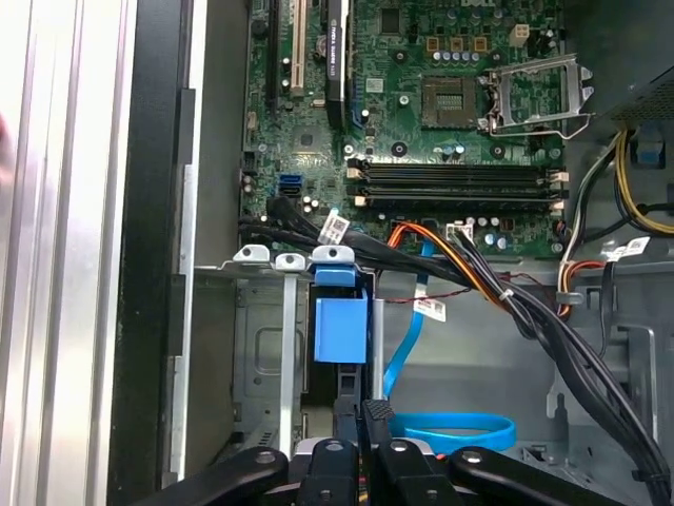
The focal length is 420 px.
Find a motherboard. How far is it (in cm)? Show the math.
Location: (371, 95)
Edge pixels: (245, 129), (549, 129)
Apparent size = 549 − 245 = 304 px
Actual size ≈ 22.8 cm
Distance = focal length × actual size / apparent size = 420 × 22.8 / 304 = 31.5 cm
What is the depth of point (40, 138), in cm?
35.0
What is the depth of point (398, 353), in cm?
25.7
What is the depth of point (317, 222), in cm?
31.5
